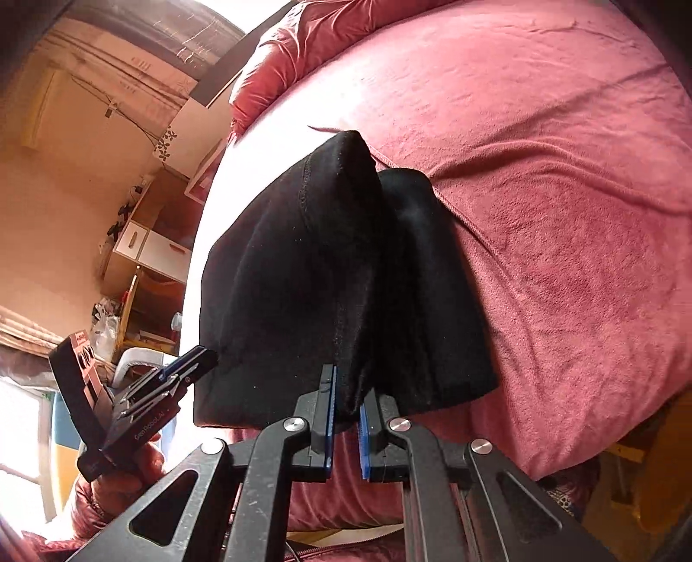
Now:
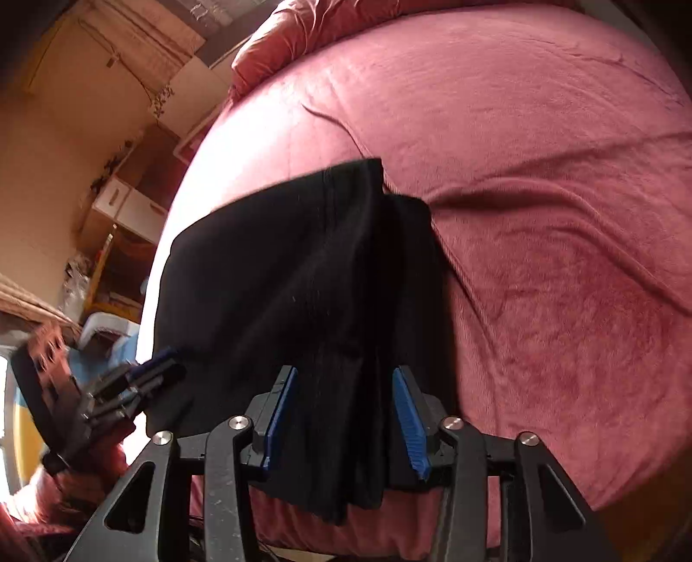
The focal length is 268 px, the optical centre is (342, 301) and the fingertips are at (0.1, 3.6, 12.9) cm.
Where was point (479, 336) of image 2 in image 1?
[493, 266]
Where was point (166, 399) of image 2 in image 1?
[204, 383]
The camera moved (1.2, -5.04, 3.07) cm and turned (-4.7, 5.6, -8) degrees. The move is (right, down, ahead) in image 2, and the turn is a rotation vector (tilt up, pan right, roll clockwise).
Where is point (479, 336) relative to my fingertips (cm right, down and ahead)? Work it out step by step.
Match in image 1: (493, 266)
Lens distortion: too large to triangulate
Depth by eye ~ 15.8 cm
Right of the camera ~ 8.9 cm
Down from the camera ~ 2.3 cm
From the fingertips = (right, down, depth) - fingertips = (8.9, 2.3, 15.8) - (0.1, 3.6, 12.9) = (8.8, -1.3, 2.9) cm
Between the fingers? no
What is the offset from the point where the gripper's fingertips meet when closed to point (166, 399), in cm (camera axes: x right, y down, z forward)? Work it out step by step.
Match in image 1: (204, 383)
Lens distortion: too large to triangulate
Depth by eye ~ 20.0 cm
Right of the camera ~ -16.6 cm
Down from the camera ~ 9.2 cm
From the fingertips = (right, down, depth) - fingertips = (-16.6, 9.2, 20.0) - (0.1, 3.6, 12.9) = (-16.7, 5.6, 7.1) cm
Between the fingers? no
